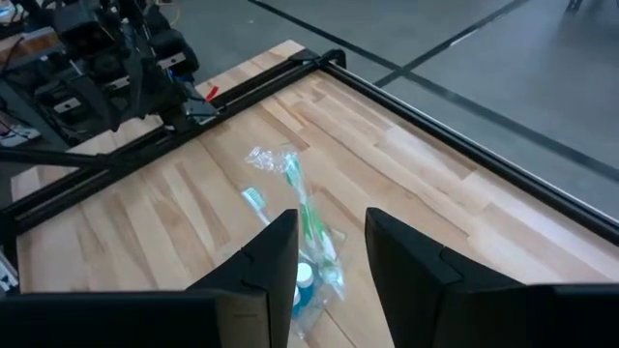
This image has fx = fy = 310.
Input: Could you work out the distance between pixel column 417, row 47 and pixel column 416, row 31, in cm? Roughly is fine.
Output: Close to 25 centimeters.
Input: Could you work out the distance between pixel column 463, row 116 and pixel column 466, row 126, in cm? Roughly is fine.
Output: Close to 8 centimeters.
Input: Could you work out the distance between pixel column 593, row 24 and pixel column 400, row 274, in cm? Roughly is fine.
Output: Close to 315 centimeters.
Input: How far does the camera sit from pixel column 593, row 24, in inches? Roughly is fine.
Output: Approximately 88 inches.
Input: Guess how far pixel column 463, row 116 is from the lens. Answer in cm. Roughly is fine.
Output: Maybe 182 centimeters.
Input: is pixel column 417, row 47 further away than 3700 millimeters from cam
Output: no
